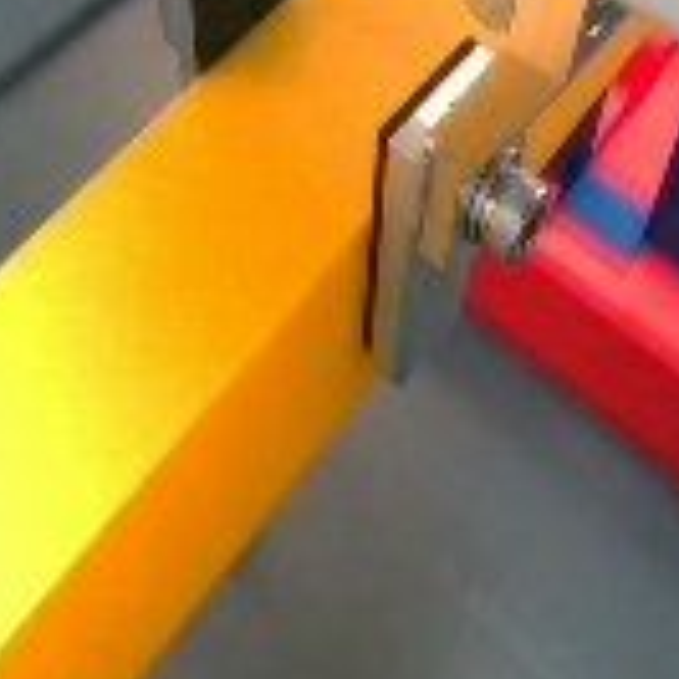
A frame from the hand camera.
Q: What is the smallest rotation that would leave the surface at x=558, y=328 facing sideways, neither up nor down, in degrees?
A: 0
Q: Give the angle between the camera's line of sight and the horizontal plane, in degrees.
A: 51
